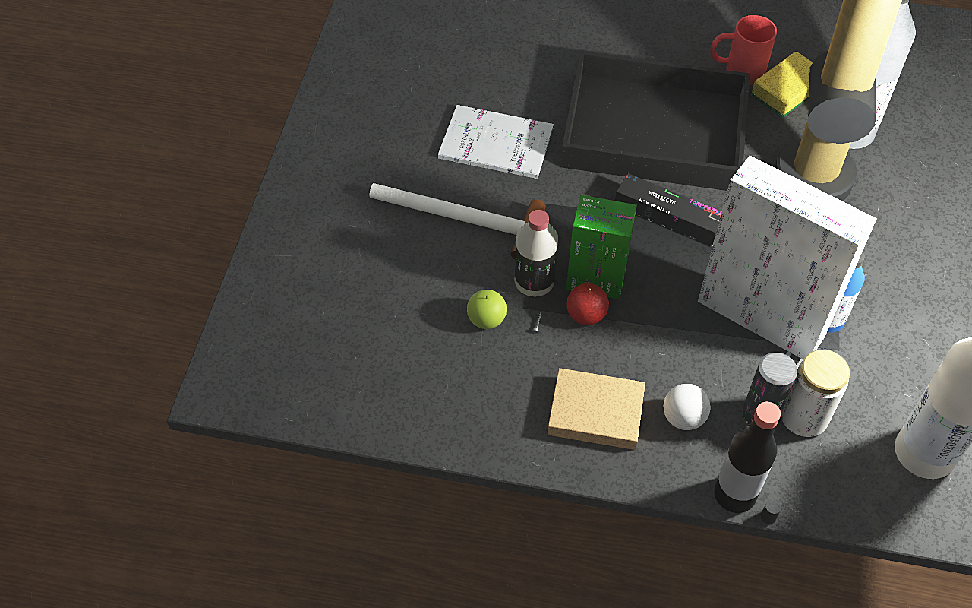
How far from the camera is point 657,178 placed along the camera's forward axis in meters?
2.007

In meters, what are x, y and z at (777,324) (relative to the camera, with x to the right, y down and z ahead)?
(0.436, 0.031, 1.789)

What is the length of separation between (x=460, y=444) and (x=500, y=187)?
1.596ft

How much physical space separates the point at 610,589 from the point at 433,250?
824mm

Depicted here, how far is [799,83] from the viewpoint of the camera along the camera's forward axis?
2094 millimetres

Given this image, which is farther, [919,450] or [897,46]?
[897,46]

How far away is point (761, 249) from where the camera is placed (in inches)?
66.66

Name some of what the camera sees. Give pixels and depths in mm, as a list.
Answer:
- bottle (536, 255): 1787 mm

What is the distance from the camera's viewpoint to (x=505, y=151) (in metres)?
2.033

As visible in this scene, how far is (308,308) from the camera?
6.101 ft

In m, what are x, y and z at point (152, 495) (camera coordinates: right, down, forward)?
(-0.678, 0.388, 2.434)

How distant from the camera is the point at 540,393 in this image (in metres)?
1.776

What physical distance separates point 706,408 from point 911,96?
803 mm

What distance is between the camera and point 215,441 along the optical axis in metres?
2.505

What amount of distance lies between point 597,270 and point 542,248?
10.1 centimetres

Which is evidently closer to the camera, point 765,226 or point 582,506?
point 765,226

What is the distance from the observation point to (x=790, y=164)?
198.9 centimetres
